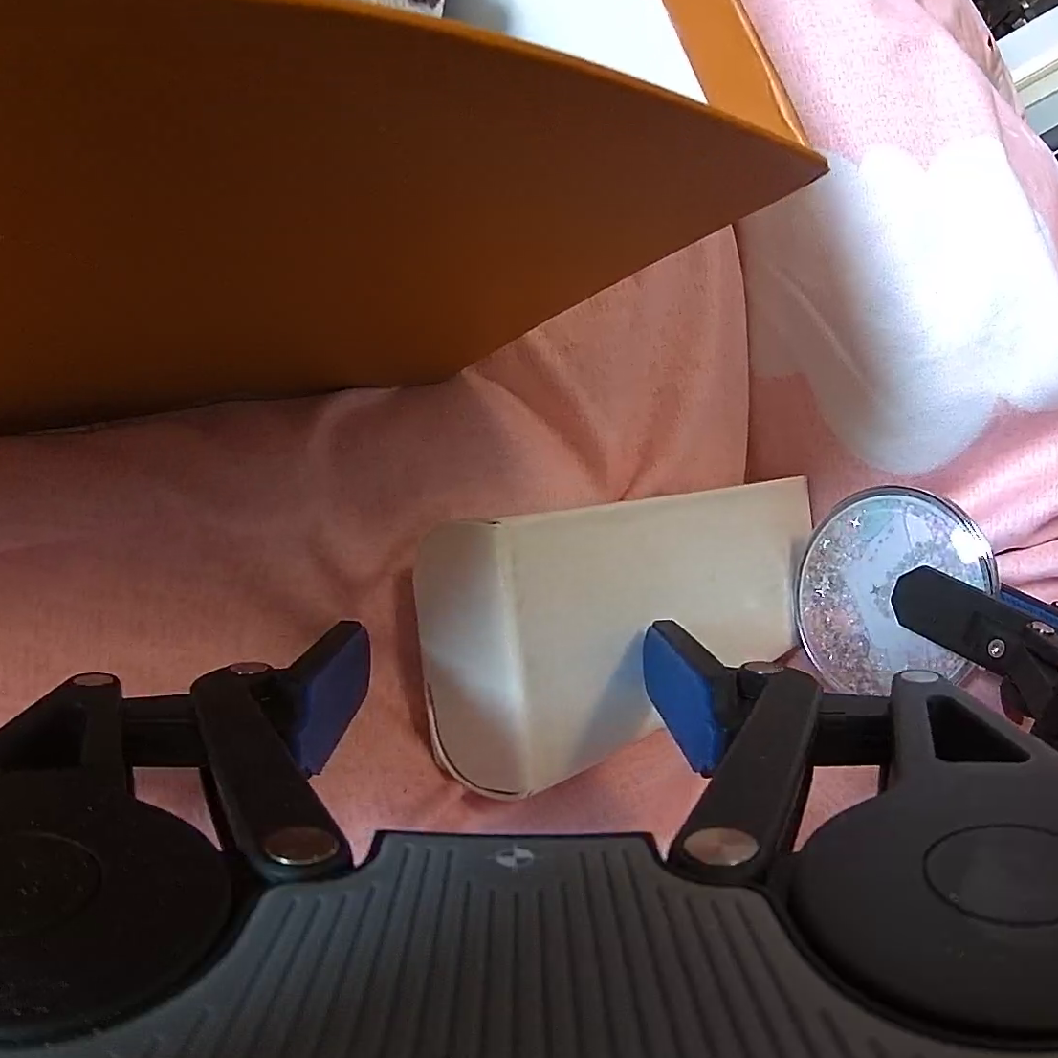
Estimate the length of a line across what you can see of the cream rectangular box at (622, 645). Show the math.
Actual size ≈ 5.3 cm
Edge pixels: (605, 505), (635, 740)
Size in pixels = sqrt((635 - 605)^2 + (740 - 505)^2) = 237 px
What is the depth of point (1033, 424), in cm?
18.9
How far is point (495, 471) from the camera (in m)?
0.177
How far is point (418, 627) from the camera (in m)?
0.149
